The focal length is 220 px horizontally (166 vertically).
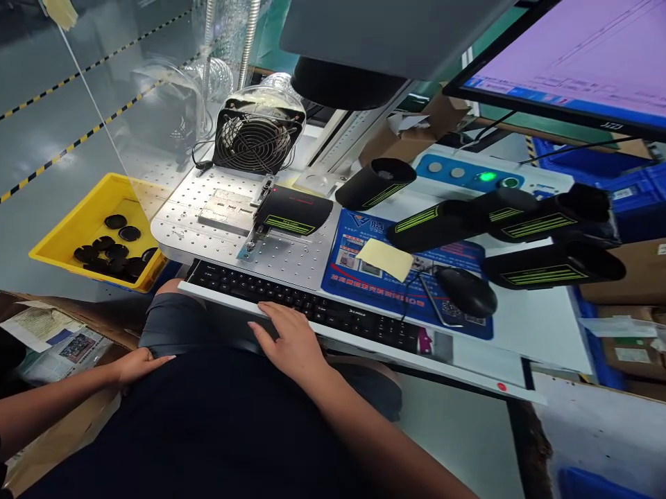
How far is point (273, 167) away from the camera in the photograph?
50.1 centimetres

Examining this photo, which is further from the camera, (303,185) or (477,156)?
(477,156)

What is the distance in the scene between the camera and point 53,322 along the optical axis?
266 mm

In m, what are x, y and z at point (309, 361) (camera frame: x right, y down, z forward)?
(-0.028, 0.205, 0.329)

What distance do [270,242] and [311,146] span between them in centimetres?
37.7

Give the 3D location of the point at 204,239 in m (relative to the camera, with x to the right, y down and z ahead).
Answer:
(-0.213, -0.027, 0.363)

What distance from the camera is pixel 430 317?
0.53 m

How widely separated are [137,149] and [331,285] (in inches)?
22.33

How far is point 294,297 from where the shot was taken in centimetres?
46.3

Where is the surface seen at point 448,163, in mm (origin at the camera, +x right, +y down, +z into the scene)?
(226, -260, 712)

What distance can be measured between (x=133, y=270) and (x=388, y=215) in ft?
2.44

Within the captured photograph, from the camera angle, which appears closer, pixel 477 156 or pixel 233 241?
pixel 233 241

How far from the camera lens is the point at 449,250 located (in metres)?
0.66

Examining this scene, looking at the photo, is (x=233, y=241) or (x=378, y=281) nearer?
(x=233, y=241)

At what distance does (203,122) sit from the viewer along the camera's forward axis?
0.48 meters

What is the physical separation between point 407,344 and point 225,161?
2.029 feet

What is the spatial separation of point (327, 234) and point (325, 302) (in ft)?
0.59

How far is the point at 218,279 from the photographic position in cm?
39.7

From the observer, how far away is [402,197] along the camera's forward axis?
2.246 ft

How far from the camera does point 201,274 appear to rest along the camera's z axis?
0.38 metres

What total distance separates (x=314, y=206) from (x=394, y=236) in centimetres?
24.8
